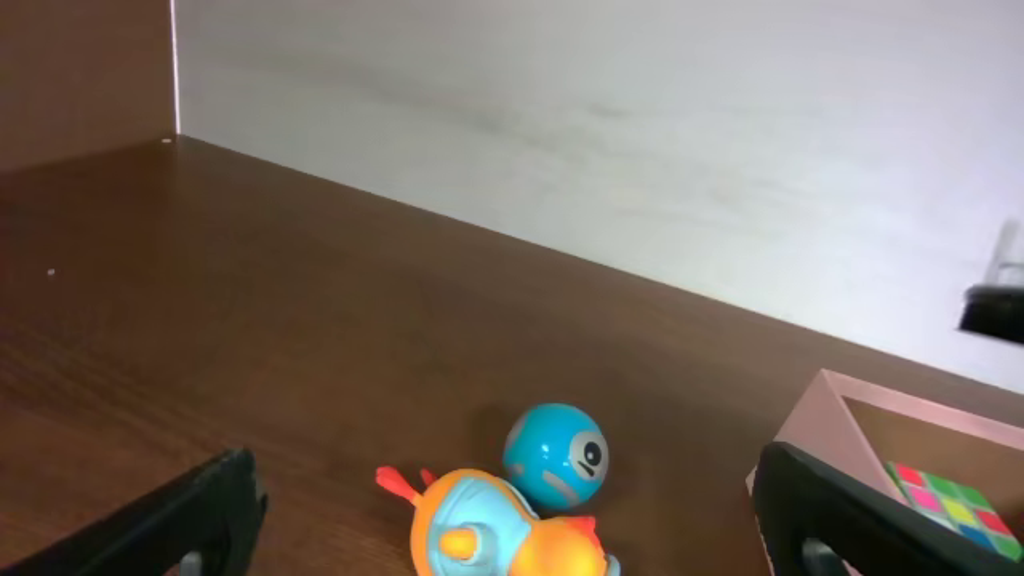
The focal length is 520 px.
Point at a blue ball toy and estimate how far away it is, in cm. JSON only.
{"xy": [557, 456], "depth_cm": 27.0}
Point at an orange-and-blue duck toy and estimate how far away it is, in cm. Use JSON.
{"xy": [498, 536], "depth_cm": 22.3}
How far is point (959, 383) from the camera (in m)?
0.569
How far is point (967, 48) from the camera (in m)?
0.471
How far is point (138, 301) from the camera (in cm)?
37.3
